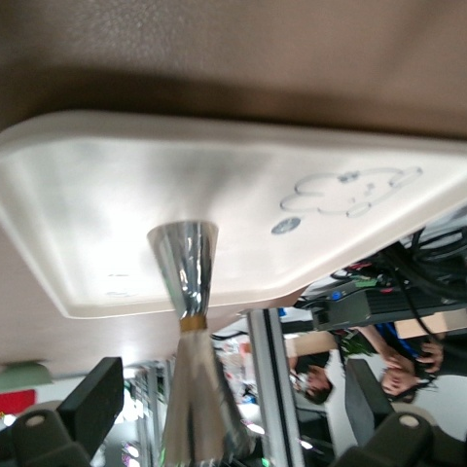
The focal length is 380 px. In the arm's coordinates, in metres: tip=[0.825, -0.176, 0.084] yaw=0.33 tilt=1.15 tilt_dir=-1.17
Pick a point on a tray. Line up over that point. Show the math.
Tray: pixel (60, 204)
Going straight down, the gripper lands at: (207, 209)
Error right in the image ≈ -0.058 m
Error up in the image ≈ 0.031 m
Image right, in the arm's axes = (cos(yaw), sin(yaw)) = (cos(0.33), sin(0.33)) = (0.946, 0.324)
Image up, in the arm's axes = (-sin(yaw), cos(yaw)) = (-0.324, 0.946)
Move = error right · image right + error up · image up = -0.058 · (0.946, 0.324) + 0.031 · (-0.324, 0.946) = (-0.065, 0.011) m
Goal = tip + move = (0.825, -0.176) + (-0.065, 0.011) = (0.760, -0.165) m
Distance to move = √((-0.065)² + 0.011²) = 0.066 m
Lined up before the move (within 0.02 m)? 0.066 ≥ 0.02, so no
